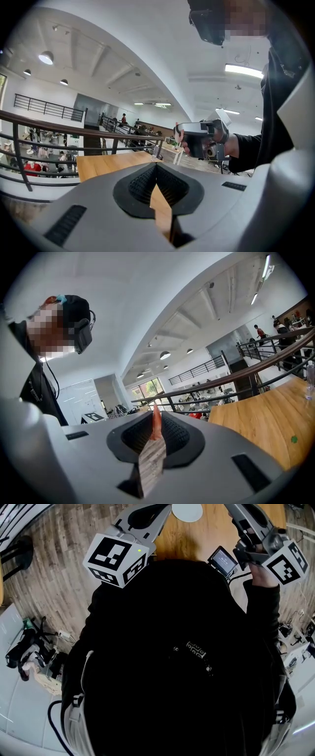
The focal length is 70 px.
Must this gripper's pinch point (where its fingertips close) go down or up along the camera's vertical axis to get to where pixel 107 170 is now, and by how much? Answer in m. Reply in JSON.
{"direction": "down", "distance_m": 0.290}

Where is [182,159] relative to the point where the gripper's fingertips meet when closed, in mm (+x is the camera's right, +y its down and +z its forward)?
(1268, 1535, 3251)

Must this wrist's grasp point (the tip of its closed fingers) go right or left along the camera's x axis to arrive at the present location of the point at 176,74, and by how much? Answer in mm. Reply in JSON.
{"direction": "right", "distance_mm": 483}

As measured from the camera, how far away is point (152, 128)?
215.53 inches

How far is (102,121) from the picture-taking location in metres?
4.560

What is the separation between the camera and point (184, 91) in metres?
2.131

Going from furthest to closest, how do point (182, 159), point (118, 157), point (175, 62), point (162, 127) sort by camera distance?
1. point (162, 127)
2. point (182, 159)
3. point (175, 62)
4. point (118, 157)

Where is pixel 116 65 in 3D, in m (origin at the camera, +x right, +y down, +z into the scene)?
(-1.846, -2.855, 2.623)

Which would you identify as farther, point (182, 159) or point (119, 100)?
point (119, 100)

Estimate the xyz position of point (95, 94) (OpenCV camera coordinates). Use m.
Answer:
(-3.979, -2.123, 3.892)

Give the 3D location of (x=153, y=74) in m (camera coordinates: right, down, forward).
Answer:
(-0.043, -0.829, 1.040)

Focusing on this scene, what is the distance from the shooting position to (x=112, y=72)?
3.138 meters

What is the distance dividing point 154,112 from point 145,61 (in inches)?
186.04

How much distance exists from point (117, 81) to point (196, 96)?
4430mm

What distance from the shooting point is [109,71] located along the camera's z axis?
10.194 feet

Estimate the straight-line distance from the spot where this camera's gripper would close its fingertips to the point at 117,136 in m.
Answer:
0.839

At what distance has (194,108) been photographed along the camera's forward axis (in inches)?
140.27

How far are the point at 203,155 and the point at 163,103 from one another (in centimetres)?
420.5

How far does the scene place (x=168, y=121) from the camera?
16.180ft

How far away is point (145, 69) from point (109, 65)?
132.74 inches

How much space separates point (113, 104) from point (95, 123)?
6.483 ft

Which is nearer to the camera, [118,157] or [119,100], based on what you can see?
[118,157]

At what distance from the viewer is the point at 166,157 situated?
310.0cm

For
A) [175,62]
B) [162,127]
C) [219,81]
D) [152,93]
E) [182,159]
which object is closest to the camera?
[175,62]

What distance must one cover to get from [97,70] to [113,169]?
5137 millimetres

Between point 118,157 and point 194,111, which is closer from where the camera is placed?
point 118,157

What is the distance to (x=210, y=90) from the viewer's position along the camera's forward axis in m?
2.331
